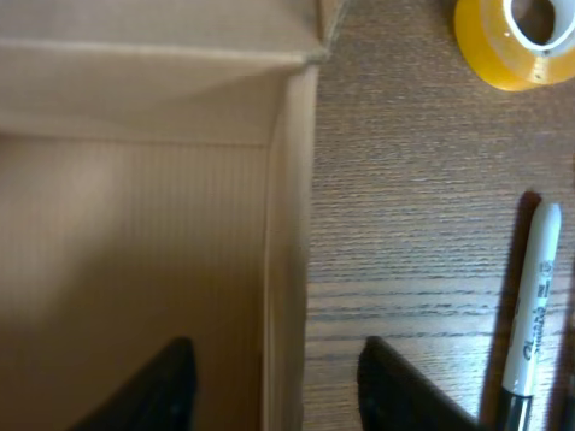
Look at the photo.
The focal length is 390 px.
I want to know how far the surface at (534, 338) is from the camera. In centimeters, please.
Approx. 17.0 centimeters
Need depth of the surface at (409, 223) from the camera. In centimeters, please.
Approx. 17.3 centimeters
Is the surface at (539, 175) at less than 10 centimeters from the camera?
No
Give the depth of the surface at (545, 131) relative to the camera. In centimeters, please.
Approx. 17.1 centimeters
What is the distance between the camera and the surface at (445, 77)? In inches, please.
Approx. 6.5 inches
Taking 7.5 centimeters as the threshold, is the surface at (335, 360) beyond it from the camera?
Yes
